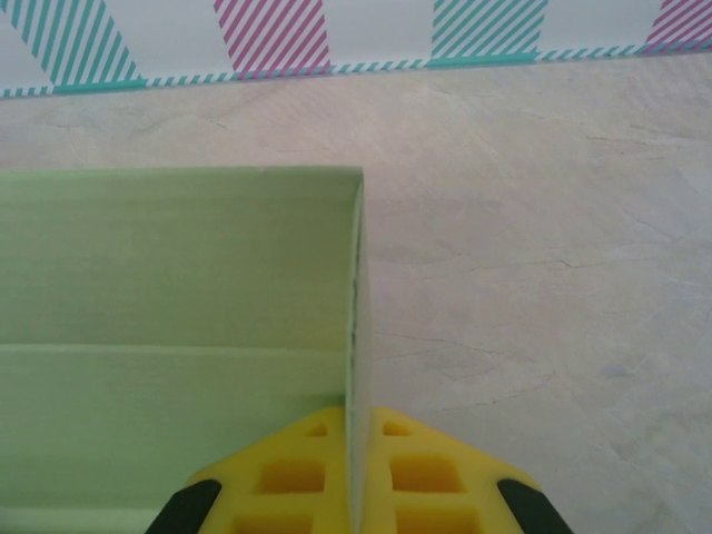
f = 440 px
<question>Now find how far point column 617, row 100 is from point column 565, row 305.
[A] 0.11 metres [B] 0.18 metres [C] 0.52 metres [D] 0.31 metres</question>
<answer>[B] 0.18 metres</answer>
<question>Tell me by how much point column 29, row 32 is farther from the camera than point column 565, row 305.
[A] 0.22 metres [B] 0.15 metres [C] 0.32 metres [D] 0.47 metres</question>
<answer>[B] 0.15 metres</answer>
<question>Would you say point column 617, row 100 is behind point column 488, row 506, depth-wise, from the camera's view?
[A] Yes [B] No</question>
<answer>[A] Yes</answer>
